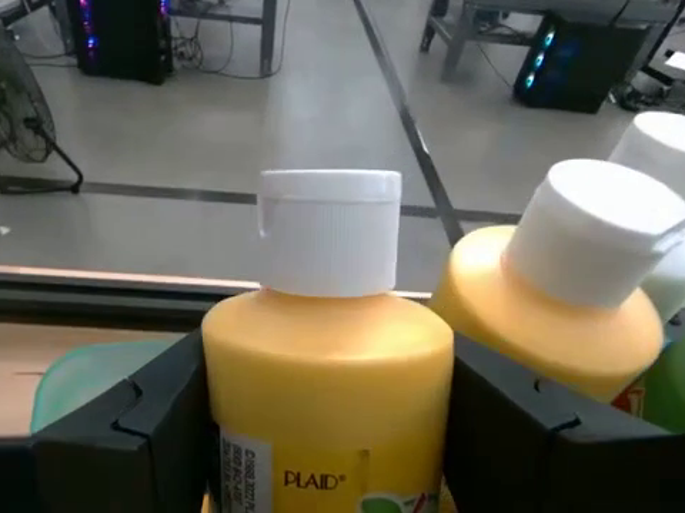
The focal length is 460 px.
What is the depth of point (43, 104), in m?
1.518
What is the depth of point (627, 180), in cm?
9.9
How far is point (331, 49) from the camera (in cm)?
319.6
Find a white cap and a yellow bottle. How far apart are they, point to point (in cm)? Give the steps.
White cap: pixel (330, 208), depth ≈ 7.9 cm
Yellow bottle: pixel (330, 351), depth ≈ 7.3 cm
Difference in the image plane ≈ 2.3 cm
Depth difference = 7.9 - 7.3 = 0.6 cm
Distance = sqrt(difference in the image plane^2 + depth difference^2) = sqrt(2.3^2 + 0.6^2) = 2.4 cm
